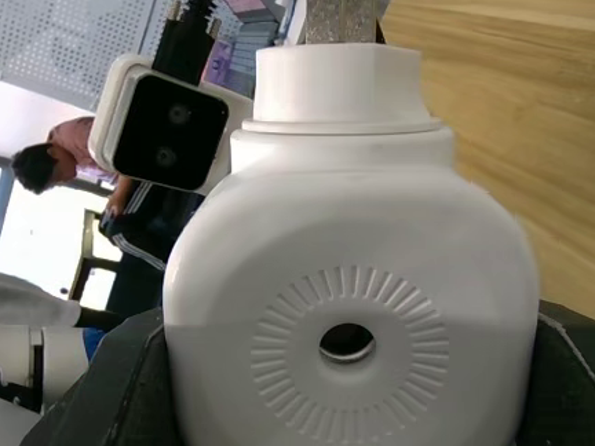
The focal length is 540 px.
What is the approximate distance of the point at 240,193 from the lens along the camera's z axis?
0.08m

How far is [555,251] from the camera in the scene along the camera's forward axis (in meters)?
0.39

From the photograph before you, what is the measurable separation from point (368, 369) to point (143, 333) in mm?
35

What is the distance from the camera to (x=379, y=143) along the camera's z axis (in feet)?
0.25

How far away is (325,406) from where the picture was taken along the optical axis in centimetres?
8.2

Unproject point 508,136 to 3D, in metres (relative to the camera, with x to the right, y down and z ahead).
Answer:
(0.179, -0.072, 0.459)

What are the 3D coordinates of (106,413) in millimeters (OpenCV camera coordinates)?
(-23, 23, 64)

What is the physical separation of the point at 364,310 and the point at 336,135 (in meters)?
0.03

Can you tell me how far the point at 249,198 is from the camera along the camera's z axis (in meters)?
0.08

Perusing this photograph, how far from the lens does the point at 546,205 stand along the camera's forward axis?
16.01 inches

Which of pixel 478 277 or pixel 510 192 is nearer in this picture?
pixel 478 277

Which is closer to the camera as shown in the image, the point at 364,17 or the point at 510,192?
the point at 364,17

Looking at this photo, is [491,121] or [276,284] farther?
[491,121]

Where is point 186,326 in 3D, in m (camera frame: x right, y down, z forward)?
(-0.016, 0.015, 0.077)

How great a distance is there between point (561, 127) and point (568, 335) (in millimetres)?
382

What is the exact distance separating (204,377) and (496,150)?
1.445 feet

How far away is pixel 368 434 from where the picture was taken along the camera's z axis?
0.271 feet

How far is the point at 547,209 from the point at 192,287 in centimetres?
38.6

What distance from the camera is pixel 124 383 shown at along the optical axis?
0.229ft

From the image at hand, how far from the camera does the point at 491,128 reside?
48.1cm

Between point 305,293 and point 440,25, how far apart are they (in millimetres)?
582
